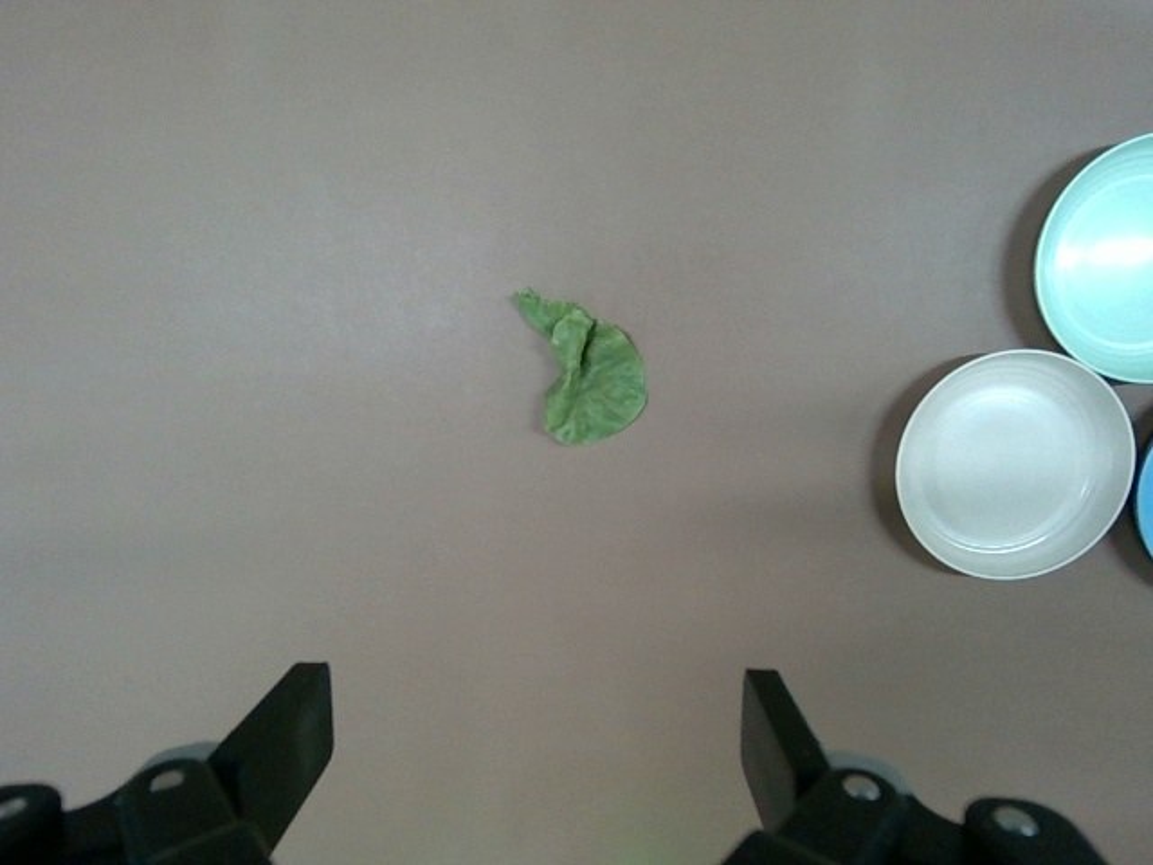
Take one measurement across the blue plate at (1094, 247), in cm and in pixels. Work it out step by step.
True size: about 16.4 cm
Edge pixels: (1093, 163), (1093, 368)
Size in pixels = 368 - 163 = 205 px
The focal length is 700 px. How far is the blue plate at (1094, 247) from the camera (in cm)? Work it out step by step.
Distance from the camera = focal length * true size / size in pixels = 700 * 16.4 / 205 = 56.0 cm
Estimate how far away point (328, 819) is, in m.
0.688
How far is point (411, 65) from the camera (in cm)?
58.2
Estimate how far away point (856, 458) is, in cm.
61.5
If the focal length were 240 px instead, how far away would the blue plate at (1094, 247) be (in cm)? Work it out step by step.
Distance from the camera = focal length * true size / size in pixels = 240 * 16.4 / 205 = 19.2 cm
